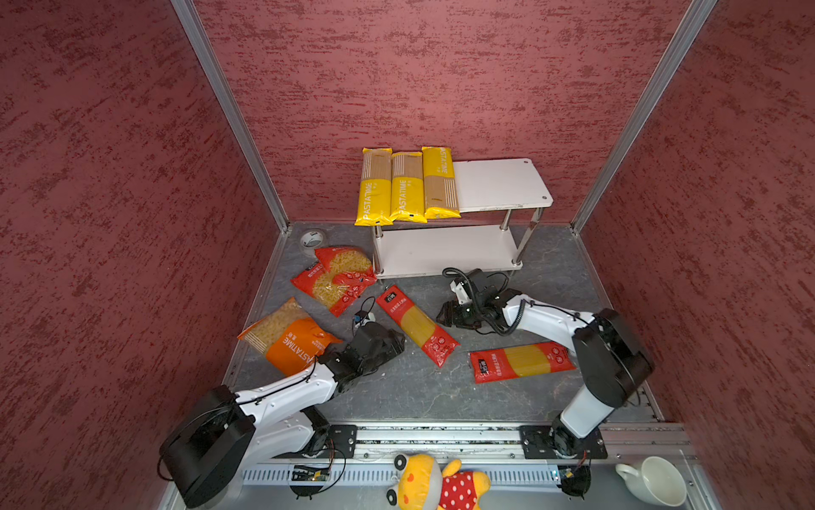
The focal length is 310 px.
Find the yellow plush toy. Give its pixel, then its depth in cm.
(421, 482), 64.2 cm
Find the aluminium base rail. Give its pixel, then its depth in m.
(354, 474), 0.715 m
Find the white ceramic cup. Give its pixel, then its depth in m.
(657, 481), 0.690 m
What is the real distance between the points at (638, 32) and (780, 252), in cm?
59.3
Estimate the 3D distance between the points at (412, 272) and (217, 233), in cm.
57.5
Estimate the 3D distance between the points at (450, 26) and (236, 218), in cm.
80.3
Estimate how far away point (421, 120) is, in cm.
92.6
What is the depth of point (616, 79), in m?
0.848
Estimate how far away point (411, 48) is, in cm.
77.8
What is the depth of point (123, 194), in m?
0.587
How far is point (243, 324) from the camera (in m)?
1.003
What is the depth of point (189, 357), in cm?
75.7
